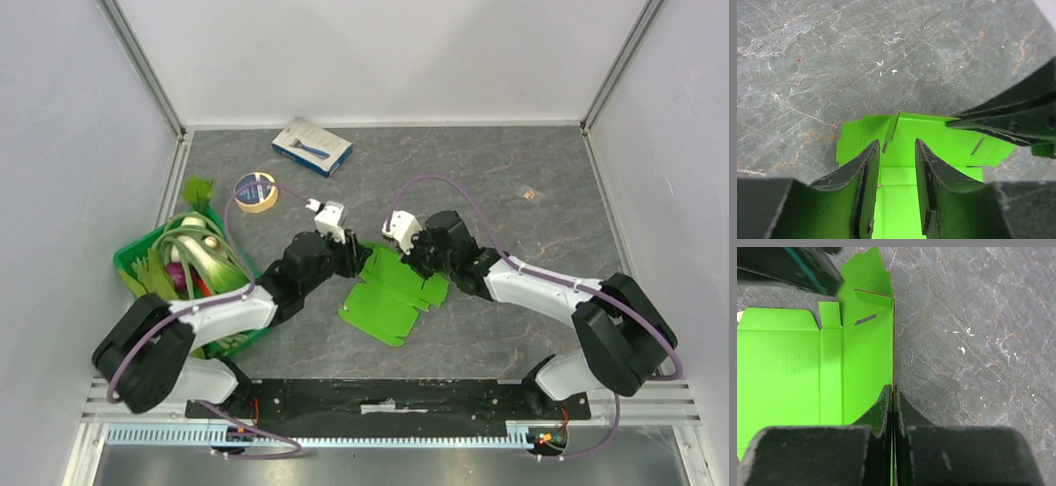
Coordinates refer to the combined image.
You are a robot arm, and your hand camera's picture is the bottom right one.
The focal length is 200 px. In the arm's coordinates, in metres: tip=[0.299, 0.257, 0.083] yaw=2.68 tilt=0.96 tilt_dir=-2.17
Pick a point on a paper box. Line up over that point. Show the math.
Paper box: at (782, 356)
Spot straight below the gripper: (880, 387)
Gap right in the image ≈ -0.101 m
Gap up in the image ≈ 0.032 m
Image right, in the arm's axes = (cos(yaw), sin(yaw)) = (cos(2.68), sin(2.68)) = (-0.895, 0.445)
Image up, in the arm's axes = (-sin(yaw), cos(yaw)) = (-0.445, -0.895)
Move = gap right · image right + gap up · image up = -0.101 · (-0.895, 0.445) + 0.032 · (-0.445, -0.895) = (0.076, -0.074) m
Goal = tip + move = (0.299, 0.257) + (0.076, -0.074) = (0.375, 0.183) m
Length of the move = √(0.076² + (-0.074)²) = 0.106 m
Lined up already (within 0.02 m)? 0.106 ≥ 0.02, so no
